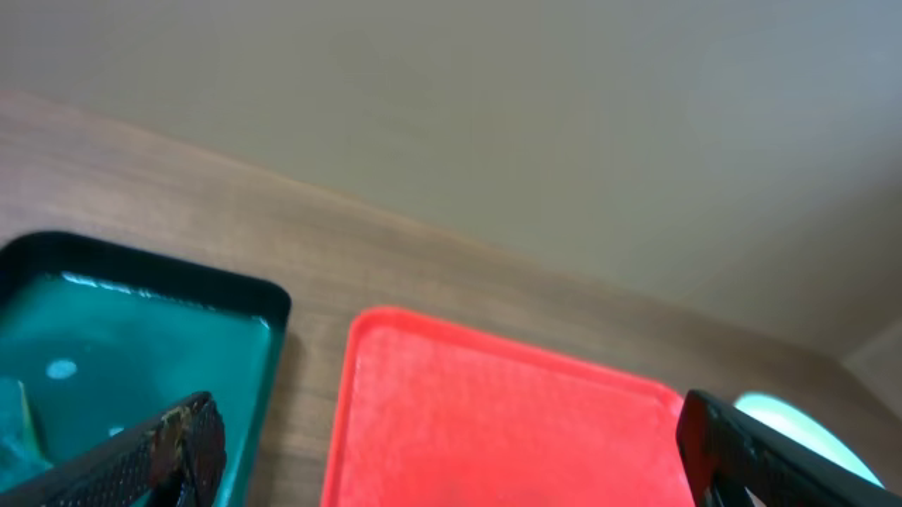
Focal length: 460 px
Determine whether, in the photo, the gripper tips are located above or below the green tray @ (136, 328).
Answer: below
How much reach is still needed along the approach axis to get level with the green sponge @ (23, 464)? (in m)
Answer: 0.087
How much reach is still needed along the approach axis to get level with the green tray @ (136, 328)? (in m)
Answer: 0.201
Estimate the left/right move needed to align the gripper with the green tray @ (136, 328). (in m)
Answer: left 0.229
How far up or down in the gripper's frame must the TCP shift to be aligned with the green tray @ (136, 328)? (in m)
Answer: down 0.121
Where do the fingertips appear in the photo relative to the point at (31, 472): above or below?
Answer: above
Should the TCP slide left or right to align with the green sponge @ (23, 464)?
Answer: left
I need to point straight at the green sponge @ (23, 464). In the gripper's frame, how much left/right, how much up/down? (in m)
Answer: left 0.214, down 0.123
